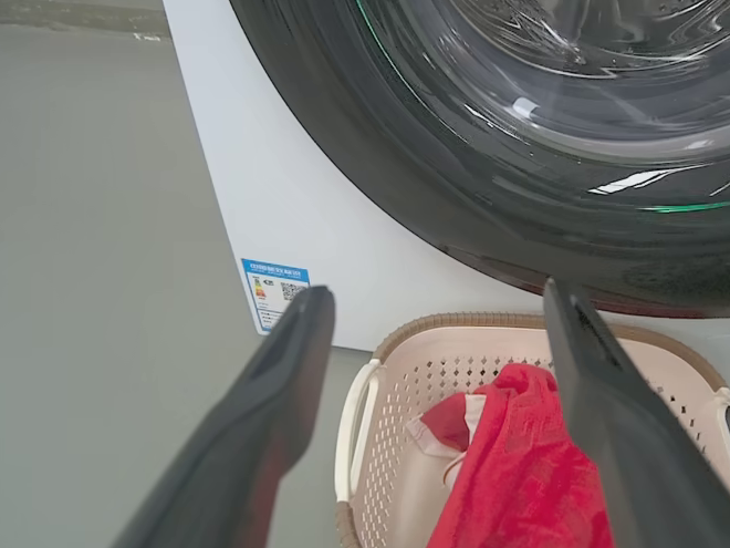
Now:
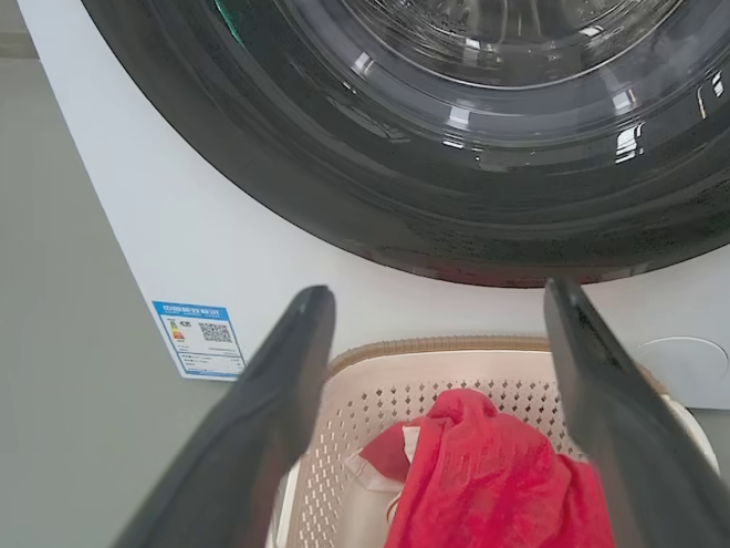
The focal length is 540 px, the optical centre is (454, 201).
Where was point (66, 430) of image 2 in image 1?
[155, 373]
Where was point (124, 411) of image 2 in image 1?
[206, 360]
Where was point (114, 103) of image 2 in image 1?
[224, 77]
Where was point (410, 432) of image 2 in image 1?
[474, 400]
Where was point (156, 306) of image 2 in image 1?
[244, 263]
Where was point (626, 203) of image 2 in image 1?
[699, 195]
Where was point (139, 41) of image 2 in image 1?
[255, 22]
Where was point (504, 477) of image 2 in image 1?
[561, 449]
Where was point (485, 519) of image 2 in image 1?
[540, 486]
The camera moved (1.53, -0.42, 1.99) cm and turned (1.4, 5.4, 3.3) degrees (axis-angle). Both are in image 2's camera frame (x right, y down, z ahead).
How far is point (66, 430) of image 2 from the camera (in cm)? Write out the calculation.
Same point in image 1: (155, 373)
Lens distortion: too large to triangulate
Estimated depth ≈ 48.1 cm
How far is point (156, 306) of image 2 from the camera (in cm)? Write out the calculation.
Same point in image 1: (244, 263)
Lens distortion: small
Corrected for the turn = (244, 263) rotated by (-1.4, -5.4, -3.3) degrees = (187, 293)
Parallax in x = 187 - 156 = 31 px
Pixels from centre = 187 - 454 = -267 px
Depth = (focal length · move right - pixels from centre · move ahead) / parallax = (540 · 1.53 - (-267) · 1.99) / 31 = (826.2 - (-531.33)) / 31 = 1357.53 / 31 = 43.8 cm
